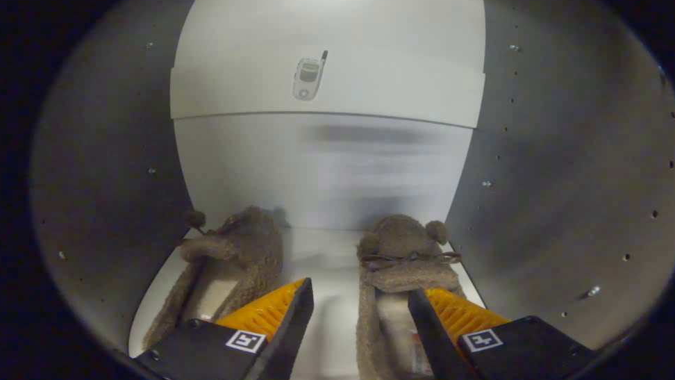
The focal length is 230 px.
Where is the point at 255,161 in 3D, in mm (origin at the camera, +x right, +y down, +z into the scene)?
(-89, -35, 232)

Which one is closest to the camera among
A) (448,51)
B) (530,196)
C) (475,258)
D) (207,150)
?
(530,196)

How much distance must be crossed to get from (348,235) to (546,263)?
0.701ft

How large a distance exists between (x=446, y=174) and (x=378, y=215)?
9.7cm

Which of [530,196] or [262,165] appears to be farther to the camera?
[262,165]

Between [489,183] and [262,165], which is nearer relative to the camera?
[489,183]

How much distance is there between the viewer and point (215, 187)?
252mm

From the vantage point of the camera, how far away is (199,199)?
26.2 cm

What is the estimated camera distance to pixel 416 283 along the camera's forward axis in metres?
0.124

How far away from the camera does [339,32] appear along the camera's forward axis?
16.3 cm

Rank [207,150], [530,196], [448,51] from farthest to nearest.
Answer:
[207,150]
[448,51]
[530,196]

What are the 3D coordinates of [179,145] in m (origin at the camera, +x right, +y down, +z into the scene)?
(-0.192, -0.060, 0.220)

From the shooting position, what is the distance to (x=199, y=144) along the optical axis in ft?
0.726

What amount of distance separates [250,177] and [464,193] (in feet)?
0.787

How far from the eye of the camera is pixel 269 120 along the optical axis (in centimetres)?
20.8

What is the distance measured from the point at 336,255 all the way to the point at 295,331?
0.482ft

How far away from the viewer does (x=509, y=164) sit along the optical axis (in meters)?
0.149

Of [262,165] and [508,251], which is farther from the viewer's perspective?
[262,165]

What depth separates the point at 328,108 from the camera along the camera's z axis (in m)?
0.201

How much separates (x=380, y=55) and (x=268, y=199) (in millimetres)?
211

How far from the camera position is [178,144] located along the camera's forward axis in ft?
0.719

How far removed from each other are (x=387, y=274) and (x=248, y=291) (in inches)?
3.62

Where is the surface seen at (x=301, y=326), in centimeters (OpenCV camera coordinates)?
(-2.4, 8.7, 10.5)
